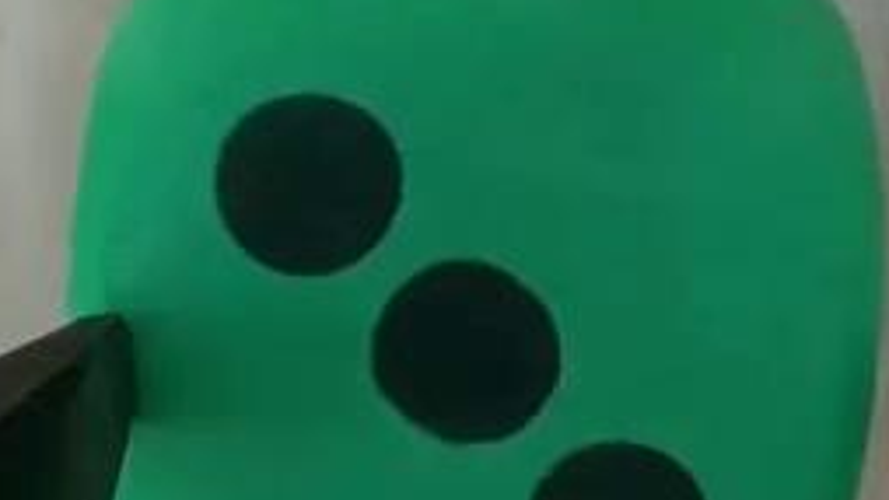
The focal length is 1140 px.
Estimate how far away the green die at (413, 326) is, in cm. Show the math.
Real span ≈ 7.8 cm
Edge pixels: (73, 309), (873, 351)
Apparent span = sqrt((873 - 73)^2 + (351 - 309)^2) = 801 px
Distance from the camera = focal length * real span / apparent span = 1140 * 7.8 / 801 = 11.1 cm
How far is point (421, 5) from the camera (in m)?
0.110
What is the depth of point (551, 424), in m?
0.109
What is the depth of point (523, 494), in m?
0.109
